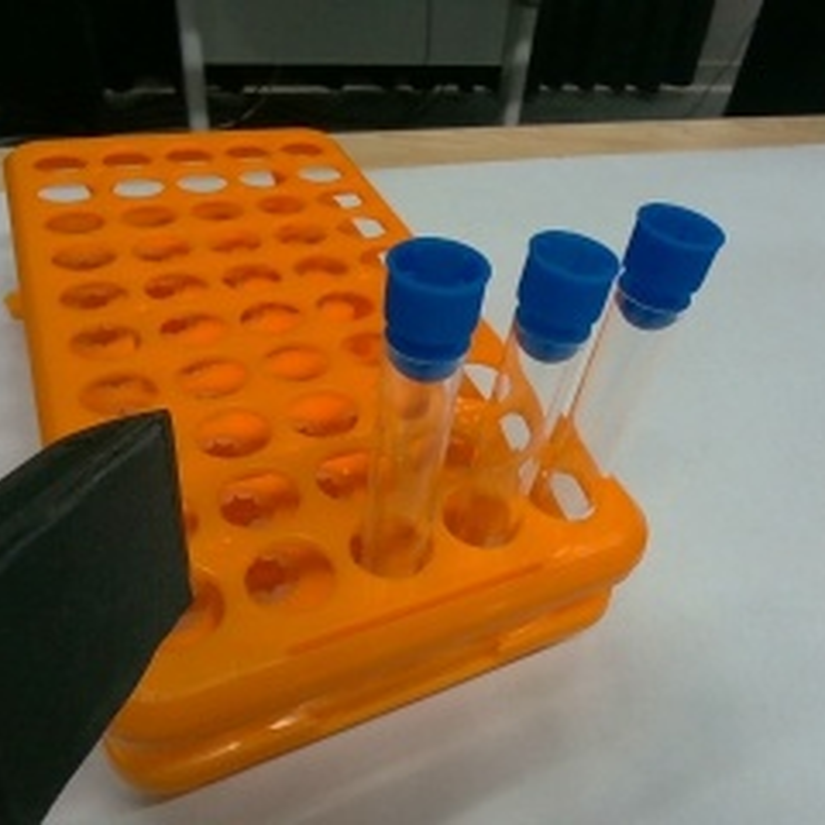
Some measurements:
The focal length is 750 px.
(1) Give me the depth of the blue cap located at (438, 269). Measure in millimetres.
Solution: around 118 millimetres
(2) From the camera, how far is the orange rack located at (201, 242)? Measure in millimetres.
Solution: around 244 millimetres
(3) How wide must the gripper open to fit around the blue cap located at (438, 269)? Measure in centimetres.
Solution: around 1.4 centimetres
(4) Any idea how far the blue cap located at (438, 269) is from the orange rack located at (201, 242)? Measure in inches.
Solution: around 6.1 inches
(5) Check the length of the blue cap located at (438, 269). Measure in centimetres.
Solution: around 2.2 centimetres
